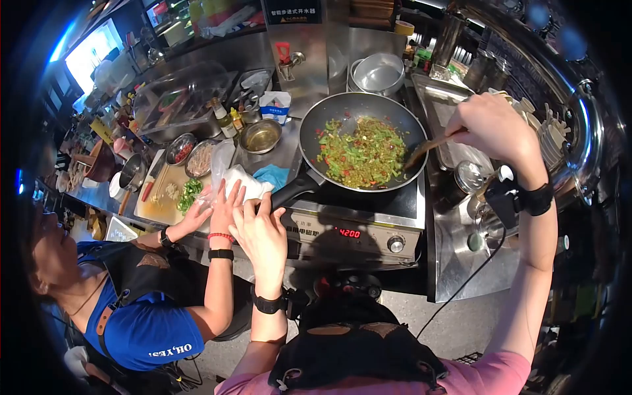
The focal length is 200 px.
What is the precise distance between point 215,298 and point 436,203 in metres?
0.593

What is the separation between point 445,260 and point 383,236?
0.587 ft

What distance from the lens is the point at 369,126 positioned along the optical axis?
1.694 feet

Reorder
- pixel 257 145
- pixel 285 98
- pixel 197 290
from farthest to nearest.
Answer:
pixel 257 145, pixel 285 98, pixel 197 290

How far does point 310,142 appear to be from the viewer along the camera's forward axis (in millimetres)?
467

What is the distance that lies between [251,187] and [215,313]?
36.2 cm

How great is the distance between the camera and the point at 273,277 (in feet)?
0.956

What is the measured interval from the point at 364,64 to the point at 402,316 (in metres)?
1.522

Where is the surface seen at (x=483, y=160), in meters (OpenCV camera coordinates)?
(0.512, -0.129, 0.485)

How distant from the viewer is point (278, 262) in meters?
0.289

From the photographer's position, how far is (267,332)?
0.304 meters

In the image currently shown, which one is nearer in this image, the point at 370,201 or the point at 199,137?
the point at 370,201

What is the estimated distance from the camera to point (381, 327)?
0.943ft

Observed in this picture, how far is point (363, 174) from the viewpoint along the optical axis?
46.4 centimetres

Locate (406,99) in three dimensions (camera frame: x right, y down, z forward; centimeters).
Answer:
(32.6, -39.7, 67.0)

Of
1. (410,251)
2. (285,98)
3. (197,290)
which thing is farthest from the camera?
(285,98)

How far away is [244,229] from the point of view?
0.957 ft

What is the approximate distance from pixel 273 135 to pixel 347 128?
11.90 inches

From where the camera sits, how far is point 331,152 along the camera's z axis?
49.3 centimetres

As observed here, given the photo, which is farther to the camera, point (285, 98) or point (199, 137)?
point (199, 137)

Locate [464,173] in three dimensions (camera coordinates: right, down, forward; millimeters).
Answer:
(338, -65, 393)

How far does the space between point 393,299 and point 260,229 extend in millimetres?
1286
